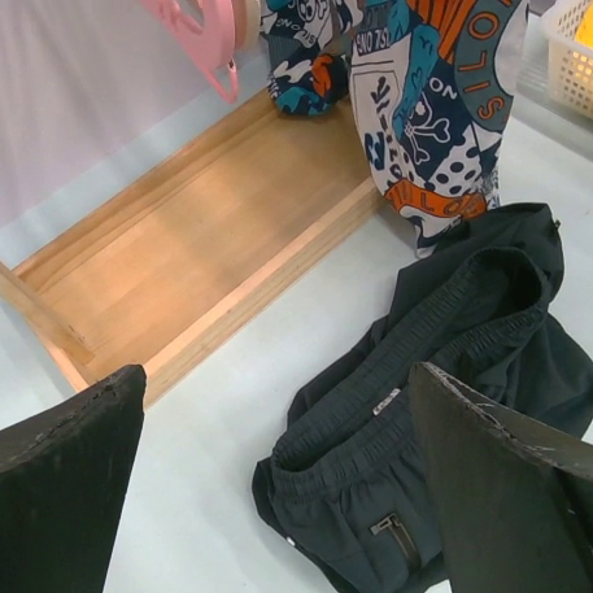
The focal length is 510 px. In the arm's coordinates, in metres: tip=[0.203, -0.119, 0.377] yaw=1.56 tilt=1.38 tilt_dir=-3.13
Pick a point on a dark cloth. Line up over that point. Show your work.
Dark cloth: pixel (343, 474)
Going straight down, the gripper lands at: (333, 514)
Gap right in the image ~ 0.010 m
Gap up in the image ~ 0.032 m
Image right, in the arm's axes = (cos(yaw), sin(yaw)) = (cos(1.56), sin(1.56)) = (0.011, 1.000)
Image up, in the arm's axes = (-sin(yaw), cos(yaw)) = (-1.000, 0.011)
Move = gap right * image right + gap up * image up = 0.010 * (0.011, 1.000) + 0.032 * (-1.000, 0.011) = (-0.032, 0.010) m
New position = tip + move = (0.203, -0.119) + (-0.032, 0.010) = (0.171, -0.109) m
Distance to move = sqrt((-0.032)**2 + 0.010**2) = 0.034 m
Already lined up (within 0.02 m)? 0.034 >= 0.02, so no
